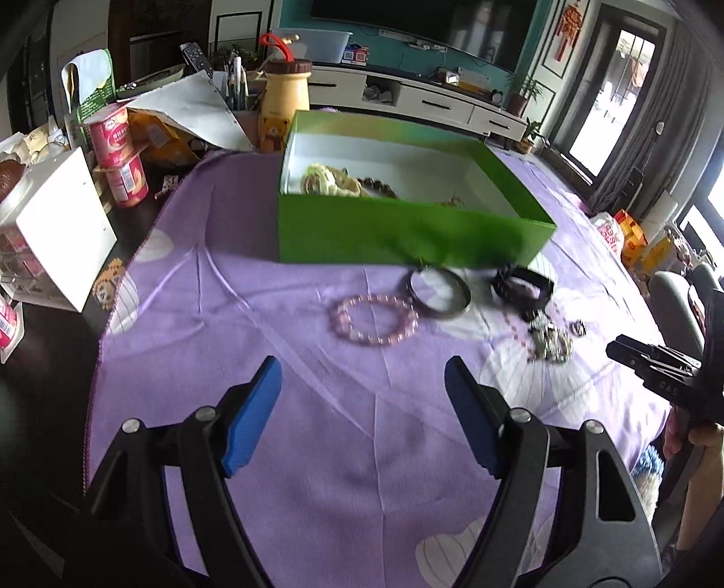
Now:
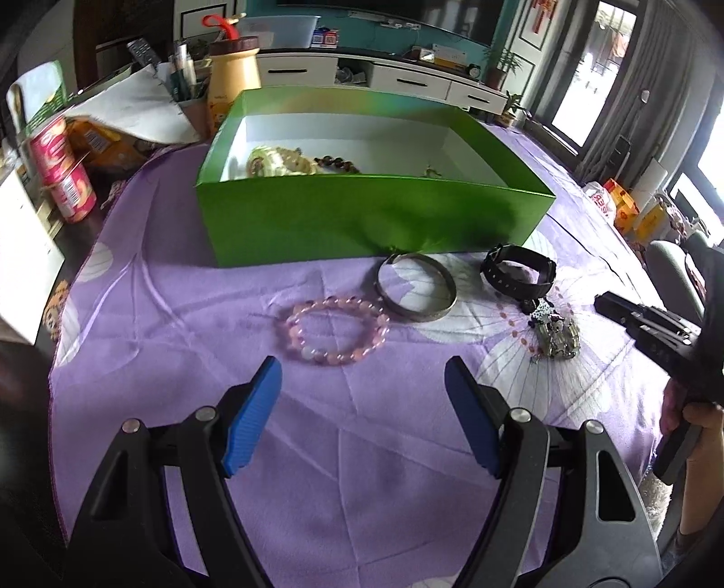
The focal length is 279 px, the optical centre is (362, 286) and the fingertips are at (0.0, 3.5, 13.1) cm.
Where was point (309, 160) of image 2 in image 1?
[354, 180]
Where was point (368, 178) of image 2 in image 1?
[405, 203]
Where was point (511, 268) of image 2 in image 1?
[516, 284]
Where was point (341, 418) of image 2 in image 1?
[378, 388]
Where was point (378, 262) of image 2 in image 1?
[410, 270]
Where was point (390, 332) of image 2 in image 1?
[418, 325]
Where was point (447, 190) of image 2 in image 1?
[467, 217]
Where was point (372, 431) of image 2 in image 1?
[402, 401]
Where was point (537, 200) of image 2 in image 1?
[542, 230]
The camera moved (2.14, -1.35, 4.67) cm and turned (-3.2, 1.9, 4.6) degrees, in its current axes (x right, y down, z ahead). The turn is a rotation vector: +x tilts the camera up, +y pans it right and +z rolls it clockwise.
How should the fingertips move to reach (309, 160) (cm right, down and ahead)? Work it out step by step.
Match in image 1: (354, 180)
Lens distortion: too large to triangulate
Estimated depth ≈ 24.1 cm
Right of the camera ≈ -5.0 cm
Down from the camera ≈ -12.0 cm
From the fingertips = (right, down, depth) - fingertips = (-5.0, -12.0, 24.1) - (0.0, 3.5, 13.1) = (-5.0, -15.5, 11.0) cm
If I closed now, would that point be between the fingertips? no
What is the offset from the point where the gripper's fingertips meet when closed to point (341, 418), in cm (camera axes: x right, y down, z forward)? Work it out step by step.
Match in image 1: (378, 388)
Lens distortion: too large to triangulate
Estimated depth ≈ 14.0 cm
Right of the camera ≈ -1.1 cm
Down from the camera ≈ 7.2 cm
From the fingertips = (right, down, depth) - fingertips = (-1.1, 7.2, 14.0) - (0.0, 3.5, 13.1) = (-1.1, 3.7, 0.9) cm
If I closed now, would that point be between the fingertips? no
